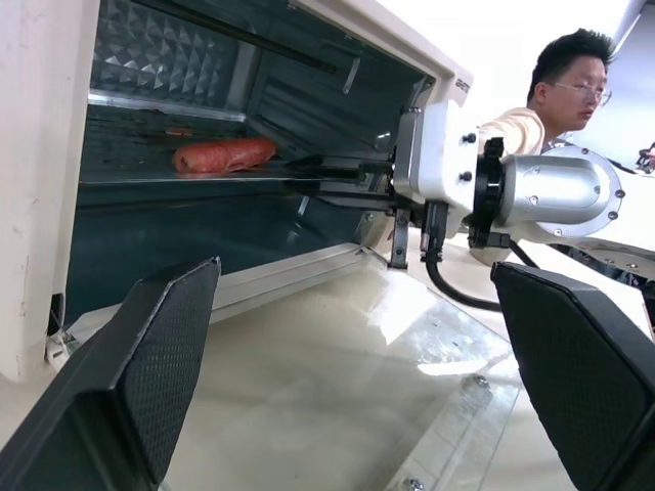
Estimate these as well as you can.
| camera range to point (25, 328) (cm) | 15 |
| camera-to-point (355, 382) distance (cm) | 25 |
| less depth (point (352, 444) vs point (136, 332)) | point (136, 332) |
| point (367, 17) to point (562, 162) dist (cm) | 14 |
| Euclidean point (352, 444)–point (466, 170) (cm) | 16 |
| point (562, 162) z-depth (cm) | 23 |
